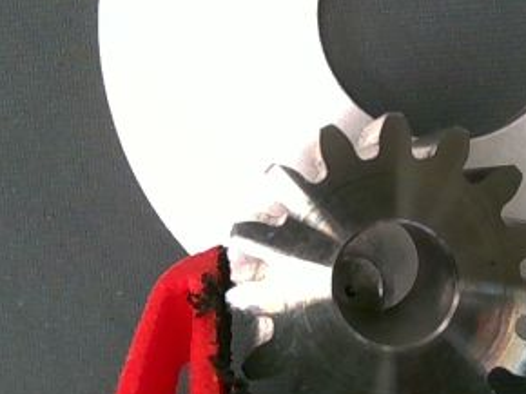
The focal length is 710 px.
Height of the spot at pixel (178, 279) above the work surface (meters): 0.052
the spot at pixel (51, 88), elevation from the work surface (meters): 0.000
